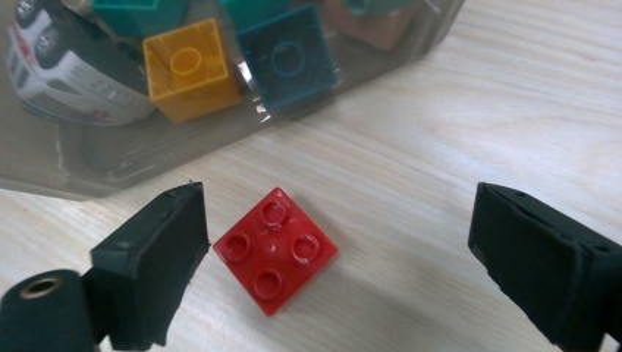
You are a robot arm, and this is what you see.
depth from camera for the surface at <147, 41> About 13.1 cm.
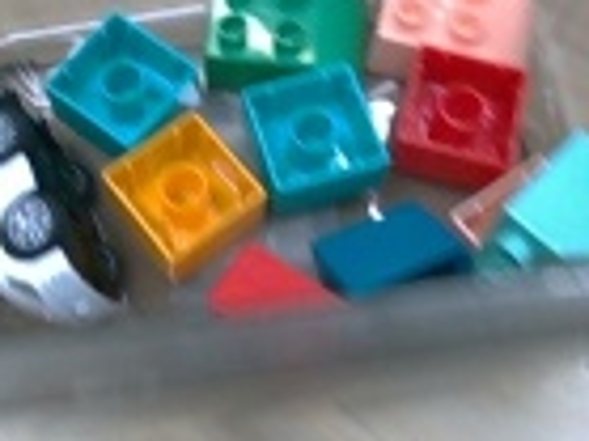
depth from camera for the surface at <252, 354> About 12.4 cm.
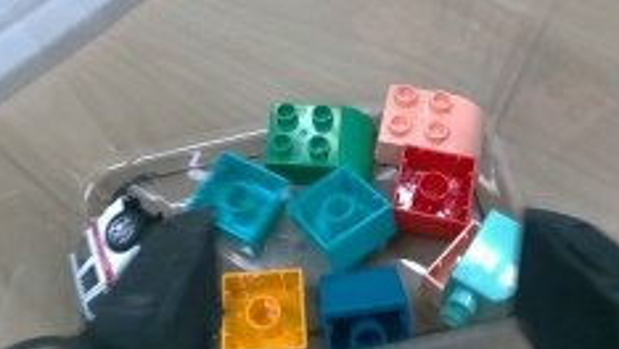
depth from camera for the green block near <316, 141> About 25.3 cm.
